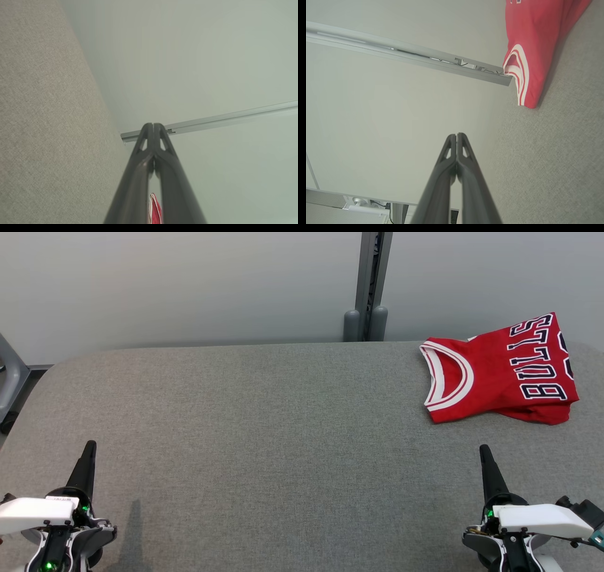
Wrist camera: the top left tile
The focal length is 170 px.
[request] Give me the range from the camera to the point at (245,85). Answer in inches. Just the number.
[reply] 21.4
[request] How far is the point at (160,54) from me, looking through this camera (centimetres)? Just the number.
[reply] 55.5
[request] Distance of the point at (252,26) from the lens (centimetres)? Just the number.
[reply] 45.1
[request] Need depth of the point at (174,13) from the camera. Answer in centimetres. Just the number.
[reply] 47.8
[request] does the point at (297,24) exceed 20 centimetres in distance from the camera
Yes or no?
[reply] yes
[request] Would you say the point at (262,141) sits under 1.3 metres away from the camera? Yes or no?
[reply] yes
